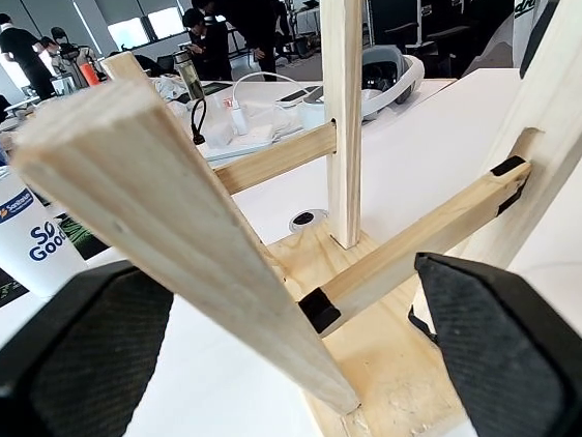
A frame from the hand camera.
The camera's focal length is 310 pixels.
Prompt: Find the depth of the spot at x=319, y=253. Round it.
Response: 34 centimeters

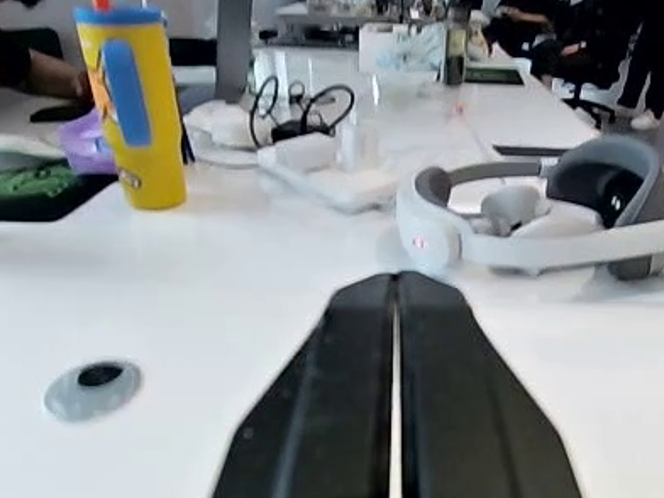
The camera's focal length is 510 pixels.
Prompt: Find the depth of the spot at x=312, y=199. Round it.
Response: 66 centimeters

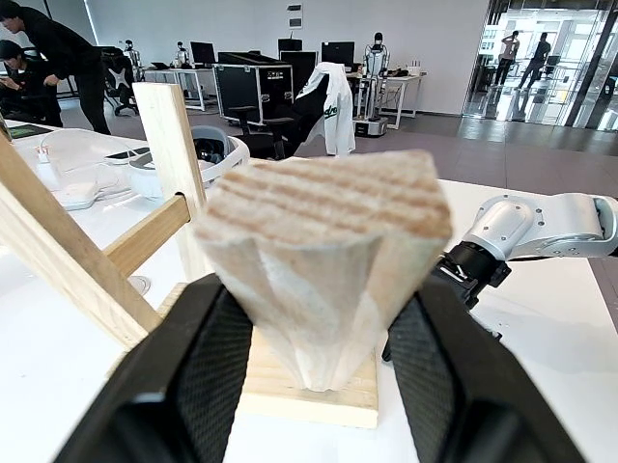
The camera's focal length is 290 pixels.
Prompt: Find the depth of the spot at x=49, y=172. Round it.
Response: 59 centimeters

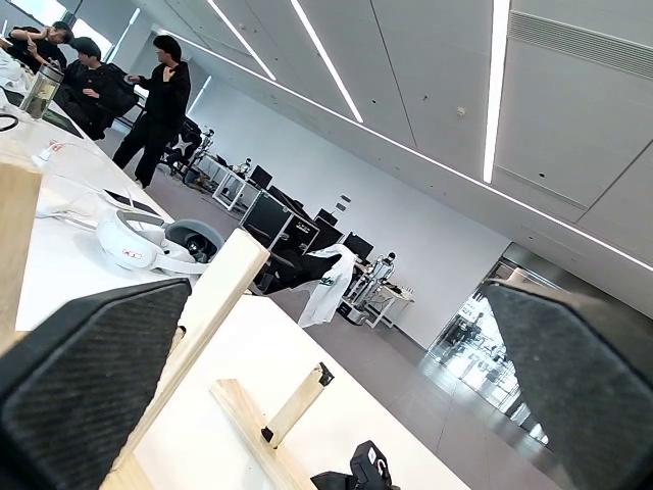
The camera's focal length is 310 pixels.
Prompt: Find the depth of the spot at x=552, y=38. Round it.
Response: 187 centimeters

